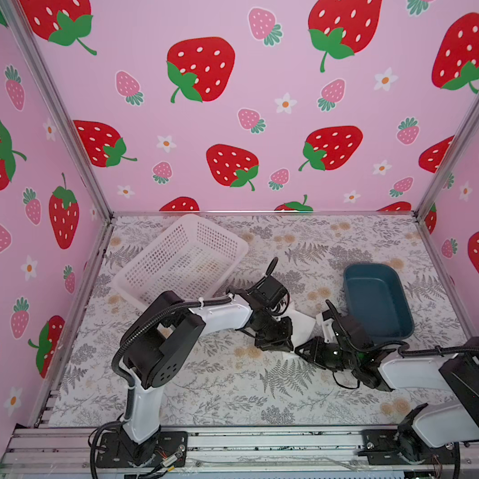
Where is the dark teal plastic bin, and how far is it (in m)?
(375, 295), 1.010 m
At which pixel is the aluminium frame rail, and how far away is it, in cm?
(167, 453), 73.9 cm
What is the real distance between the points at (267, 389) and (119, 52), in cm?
95.0
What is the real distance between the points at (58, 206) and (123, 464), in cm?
70.4
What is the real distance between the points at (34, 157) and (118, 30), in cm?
38.1
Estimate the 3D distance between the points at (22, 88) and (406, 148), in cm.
111.1
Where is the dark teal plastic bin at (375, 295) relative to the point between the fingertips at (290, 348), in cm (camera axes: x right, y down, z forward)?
27.6, -12.8, 11.6
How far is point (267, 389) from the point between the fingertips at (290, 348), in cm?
12.2
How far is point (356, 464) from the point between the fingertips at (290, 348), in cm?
29.1
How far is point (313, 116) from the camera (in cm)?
99.1
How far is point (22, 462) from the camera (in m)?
0.744
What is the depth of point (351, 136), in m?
1.049
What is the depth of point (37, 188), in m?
0.853
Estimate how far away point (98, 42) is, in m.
0.836
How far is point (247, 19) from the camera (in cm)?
80.2
